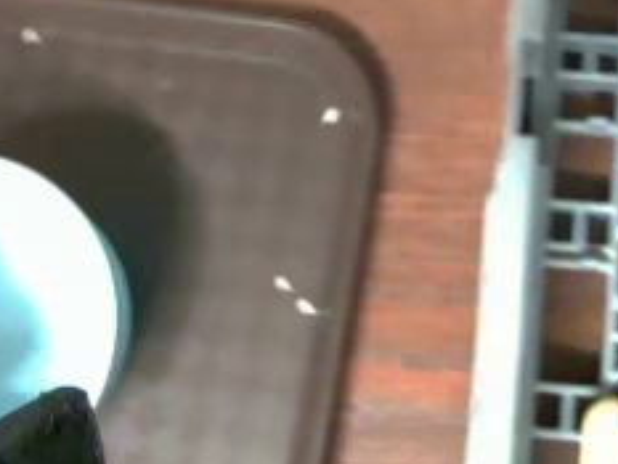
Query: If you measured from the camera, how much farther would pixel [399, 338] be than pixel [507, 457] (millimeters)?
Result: 111
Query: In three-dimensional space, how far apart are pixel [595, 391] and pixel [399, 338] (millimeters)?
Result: 78
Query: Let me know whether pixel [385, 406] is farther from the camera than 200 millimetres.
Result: Yes.
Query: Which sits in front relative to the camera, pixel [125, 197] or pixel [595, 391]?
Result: pixel [595, 391]
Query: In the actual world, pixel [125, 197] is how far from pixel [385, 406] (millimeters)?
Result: 134
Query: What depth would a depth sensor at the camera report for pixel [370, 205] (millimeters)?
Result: 345
